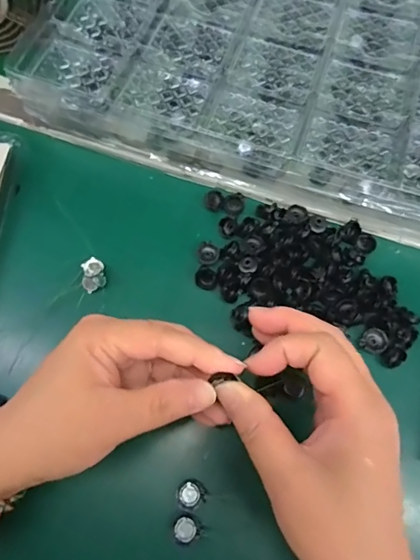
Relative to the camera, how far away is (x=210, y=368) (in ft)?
0.712

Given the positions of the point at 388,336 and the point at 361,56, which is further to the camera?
the point at 361,56

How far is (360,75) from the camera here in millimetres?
338

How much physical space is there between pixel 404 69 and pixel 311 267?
0.178 meters

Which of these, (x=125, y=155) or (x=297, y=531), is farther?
(x=125, y=155)

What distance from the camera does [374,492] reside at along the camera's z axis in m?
0.187

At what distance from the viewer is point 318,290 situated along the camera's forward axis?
30.4 cm

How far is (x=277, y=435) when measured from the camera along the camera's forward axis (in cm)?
20.3

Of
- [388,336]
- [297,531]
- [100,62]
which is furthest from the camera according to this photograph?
[100,62]

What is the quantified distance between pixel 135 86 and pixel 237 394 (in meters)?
0.240

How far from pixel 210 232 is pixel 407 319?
15.1cm

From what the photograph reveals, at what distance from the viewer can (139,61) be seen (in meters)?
0.338

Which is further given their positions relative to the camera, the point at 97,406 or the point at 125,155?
the point at 125,155

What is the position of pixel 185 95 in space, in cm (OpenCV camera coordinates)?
(-1.9, -14.2, 33.1)

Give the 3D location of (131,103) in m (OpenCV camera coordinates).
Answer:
(-0.058, -0.131, 0.319)

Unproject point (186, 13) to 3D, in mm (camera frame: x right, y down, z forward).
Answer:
(-20, -226, 360)

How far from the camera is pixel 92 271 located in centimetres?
31.2

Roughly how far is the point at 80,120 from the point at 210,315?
0.634ft

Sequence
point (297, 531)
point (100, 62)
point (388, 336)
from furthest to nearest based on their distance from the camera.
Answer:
point (100, 62) > point (388, 336) > point (297, 531)

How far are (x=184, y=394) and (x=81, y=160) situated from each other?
0.227m

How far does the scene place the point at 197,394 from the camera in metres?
0.212

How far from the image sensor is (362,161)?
312 millimetres

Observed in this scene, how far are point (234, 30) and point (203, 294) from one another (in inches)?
8.77
